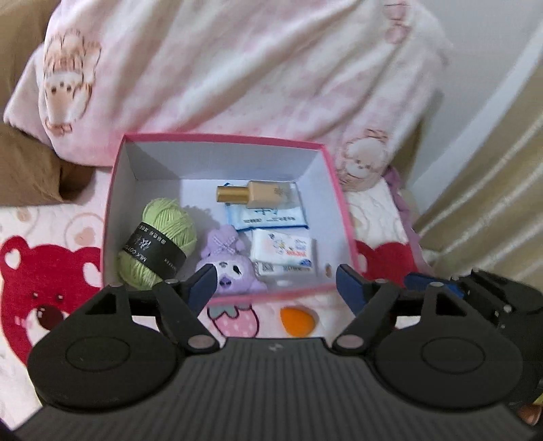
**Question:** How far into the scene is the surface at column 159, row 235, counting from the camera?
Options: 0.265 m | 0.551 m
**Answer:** 0.265 m

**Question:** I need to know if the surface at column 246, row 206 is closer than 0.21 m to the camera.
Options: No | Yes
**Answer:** No

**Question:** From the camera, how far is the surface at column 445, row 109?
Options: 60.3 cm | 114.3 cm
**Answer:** 60.3 cm

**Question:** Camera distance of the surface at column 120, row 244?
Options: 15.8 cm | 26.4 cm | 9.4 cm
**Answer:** 26.4 cm

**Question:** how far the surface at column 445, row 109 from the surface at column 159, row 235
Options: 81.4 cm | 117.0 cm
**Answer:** 81.4 cm

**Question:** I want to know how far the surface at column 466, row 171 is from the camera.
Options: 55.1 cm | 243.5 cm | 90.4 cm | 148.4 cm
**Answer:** 55.1 cm

